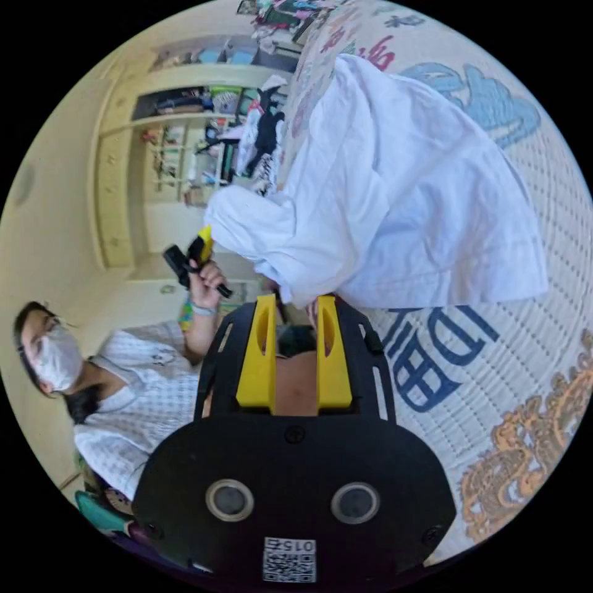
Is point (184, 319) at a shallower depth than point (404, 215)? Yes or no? no
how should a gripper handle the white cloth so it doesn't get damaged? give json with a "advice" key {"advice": "pinch it gently by an edge or corner, lift slowly and avoid yanking so the fabric doesn't stretch or snag"}
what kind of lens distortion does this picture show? it has a strong fisheye look, with a round image surrounded by black corners.
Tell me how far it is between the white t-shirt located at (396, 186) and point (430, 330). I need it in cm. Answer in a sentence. They're about 9.7 cm apart.
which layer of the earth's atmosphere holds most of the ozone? the stratosphere
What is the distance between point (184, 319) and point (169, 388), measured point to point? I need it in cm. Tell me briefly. 138.6 cm
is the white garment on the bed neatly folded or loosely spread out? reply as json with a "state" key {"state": "loosely spread out"}
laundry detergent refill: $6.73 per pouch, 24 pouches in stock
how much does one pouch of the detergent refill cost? one pouch costs $6.73.
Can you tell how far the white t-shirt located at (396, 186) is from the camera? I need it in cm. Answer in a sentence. It's roughly 9.3 cm from the lens.
